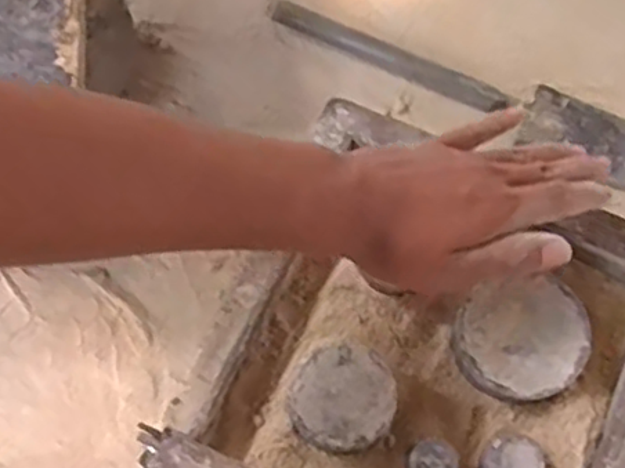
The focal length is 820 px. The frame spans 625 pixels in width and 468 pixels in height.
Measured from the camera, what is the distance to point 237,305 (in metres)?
0.462

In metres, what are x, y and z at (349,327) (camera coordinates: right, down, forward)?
(0.022, 0.055, 0.483)

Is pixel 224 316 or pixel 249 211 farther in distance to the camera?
pixel 224 316

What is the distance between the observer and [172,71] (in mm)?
657

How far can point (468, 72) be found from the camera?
24.88 inches

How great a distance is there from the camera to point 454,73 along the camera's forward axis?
62.9 cm

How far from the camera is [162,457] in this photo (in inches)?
17.12

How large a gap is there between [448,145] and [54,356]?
1.007 feet

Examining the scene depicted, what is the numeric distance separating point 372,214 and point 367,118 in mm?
127

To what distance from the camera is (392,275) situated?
15.82 inches

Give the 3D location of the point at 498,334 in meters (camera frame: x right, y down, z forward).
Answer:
(0.103, 0.056, 0.452)

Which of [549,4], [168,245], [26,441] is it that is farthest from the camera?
[549,4]

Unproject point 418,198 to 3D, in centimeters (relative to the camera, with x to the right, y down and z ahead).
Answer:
(5.2, -1.8, 40.4)

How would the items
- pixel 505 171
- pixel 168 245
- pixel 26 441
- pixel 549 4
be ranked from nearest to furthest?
pixel 168 245 → pixel 505 171 → pixel 26 441 → pixel 549 4

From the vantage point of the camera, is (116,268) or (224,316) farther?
(116,268)

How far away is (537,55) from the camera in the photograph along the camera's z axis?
2.127 feet

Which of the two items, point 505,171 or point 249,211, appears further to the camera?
point 505,171

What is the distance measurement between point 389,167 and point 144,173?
14.6 centimetres

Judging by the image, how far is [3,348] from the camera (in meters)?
0.568

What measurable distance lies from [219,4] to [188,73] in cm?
6.2

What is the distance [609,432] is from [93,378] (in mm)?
335

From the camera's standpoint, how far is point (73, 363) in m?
0.566

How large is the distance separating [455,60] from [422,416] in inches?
11.83
